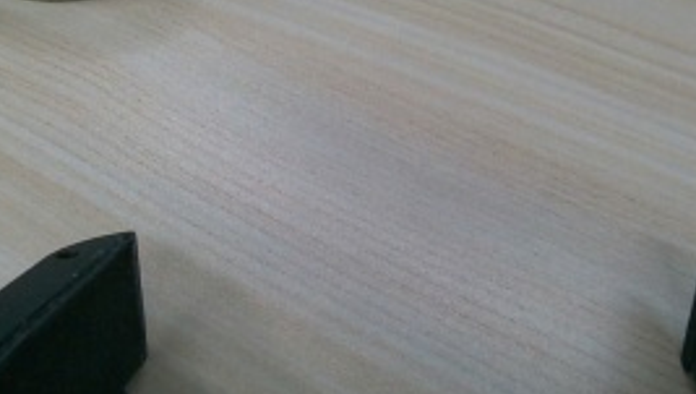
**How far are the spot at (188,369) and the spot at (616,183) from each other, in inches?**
3.4 in

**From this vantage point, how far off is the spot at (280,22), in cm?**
13.3 cm

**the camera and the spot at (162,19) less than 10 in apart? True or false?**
true

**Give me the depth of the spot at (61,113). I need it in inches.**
4.8 in

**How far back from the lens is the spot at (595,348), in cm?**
9.6 cm

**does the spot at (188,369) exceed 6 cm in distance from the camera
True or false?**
true

